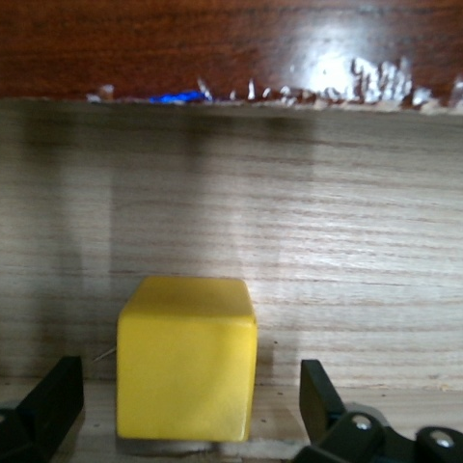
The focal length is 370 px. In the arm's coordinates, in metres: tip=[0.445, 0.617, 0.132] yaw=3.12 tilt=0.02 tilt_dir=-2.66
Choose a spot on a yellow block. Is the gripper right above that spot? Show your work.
Yellow block: at (186, 360)
Going straight down, the gripper lands at: (194, 368)
Offset right in the picture ≈ -0.001 m
Offset up in the picture ≈ 0.018 m
Picture right, in the arm's axes = (cos(yaw), sin(yaw)) = (cos(3.12), sin(3.12)) = (-1.000, 0.022)
Picture up, in the arm's axes = (-sin(yaw), cos(yaw)) = (-0.022, -1.000)
Move = offset right × picture right + offset up × picture up = -0.001 × (-1.000, 0.022) + 0.018 × (-0.022, -1.000) = (0.001, -0.018) m
Goal = tip + move = (0.445, 0.617) + (0.001, -0.018) = (0.446, 0.599) m
Length of the move = √(0.001² + (-0.018)²) = 0.018 m
Lined up (within 0.02 m)? 0.018 < 0.02, so yes
